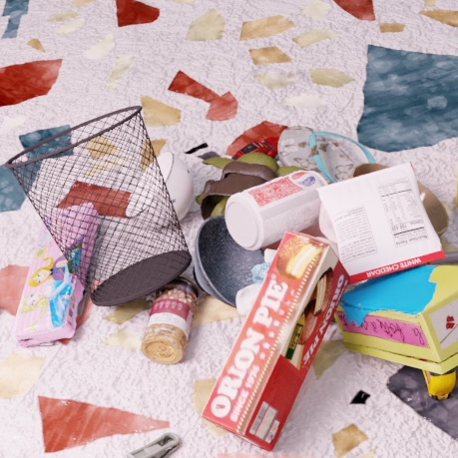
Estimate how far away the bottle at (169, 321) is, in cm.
118.1
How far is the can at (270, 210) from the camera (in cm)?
122.7
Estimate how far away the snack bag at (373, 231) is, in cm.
115.5
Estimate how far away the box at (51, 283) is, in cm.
125.8
